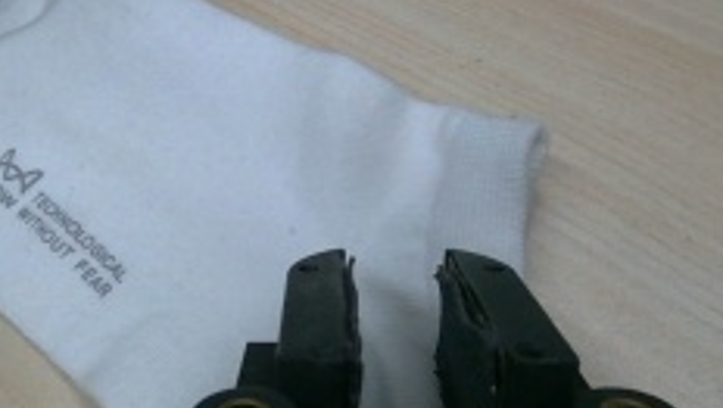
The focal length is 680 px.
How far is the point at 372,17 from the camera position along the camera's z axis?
155 mm

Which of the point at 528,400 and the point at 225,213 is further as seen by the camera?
the point at 225,213

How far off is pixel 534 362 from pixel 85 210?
0.325ft

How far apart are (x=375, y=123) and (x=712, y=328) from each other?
0.068 meters

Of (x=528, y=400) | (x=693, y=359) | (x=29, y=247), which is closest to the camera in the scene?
(x=528, y=400)

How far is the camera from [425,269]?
10.0cm

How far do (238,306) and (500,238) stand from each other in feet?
0.136

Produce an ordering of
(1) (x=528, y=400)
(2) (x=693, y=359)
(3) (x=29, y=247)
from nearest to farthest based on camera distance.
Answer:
(1) (x=528, y=400) < (2) (x=693, y=359) < (3) (x=29, y=247)

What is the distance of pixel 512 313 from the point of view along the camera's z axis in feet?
0.254

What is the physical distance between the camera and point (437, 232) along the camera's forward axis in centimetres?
10.3

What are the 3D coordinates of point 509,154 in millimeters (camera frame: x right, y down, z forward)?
(25, -8, 116)

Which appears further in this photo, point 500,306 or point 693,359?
point 693,359

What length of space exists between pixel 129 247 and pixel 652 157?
10.1cm

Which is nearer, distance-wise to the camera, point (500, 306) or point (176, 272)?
point (500, 306)

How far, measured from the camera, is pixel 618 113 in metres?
0.136

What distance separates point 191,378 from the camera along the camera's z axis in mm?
97

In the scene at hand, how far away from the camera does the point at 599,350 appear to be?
0.367 feet

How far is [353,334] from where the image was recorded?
76 millimetres

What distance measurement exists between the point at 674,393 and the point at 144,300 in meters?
0.092

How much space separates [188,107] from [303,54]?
0.088 ft

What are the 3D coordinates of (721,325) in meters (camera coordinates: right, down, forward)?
(0.059, 0.020, 0.112)

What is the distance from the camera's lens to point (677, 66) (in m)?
0.141

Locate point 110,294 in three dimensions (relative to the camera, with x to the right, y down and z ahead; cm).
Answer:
(-4.7, 1.7, 12.4)
